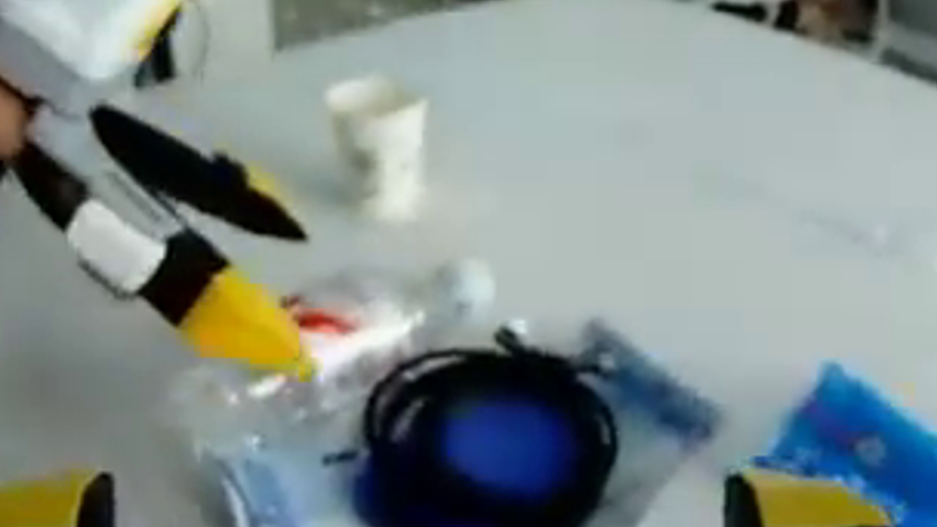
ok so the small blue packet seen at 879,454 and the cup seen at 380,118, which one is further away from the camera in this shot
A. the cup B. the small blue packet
A
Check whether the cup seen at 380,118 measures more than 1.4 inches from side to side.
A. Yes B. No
A
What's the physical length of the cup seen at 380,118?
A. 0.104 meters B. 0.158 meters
A
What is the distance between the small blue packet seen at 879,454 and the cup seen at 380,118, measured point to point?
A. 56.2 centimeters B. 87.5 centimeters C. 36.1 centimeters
C
